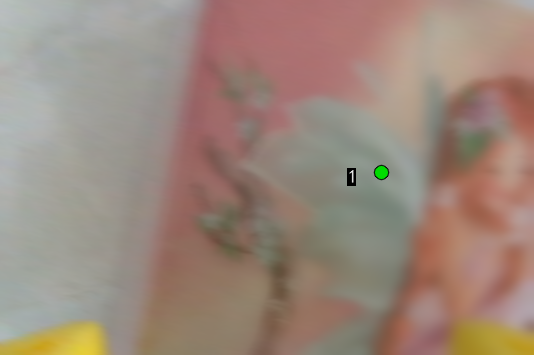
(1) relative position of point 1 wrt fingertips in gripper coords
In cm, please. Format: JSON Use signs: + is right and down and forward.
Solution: {"right_cm": 2.2, "down_cm": -2.4, "forward_cm": 2.5}
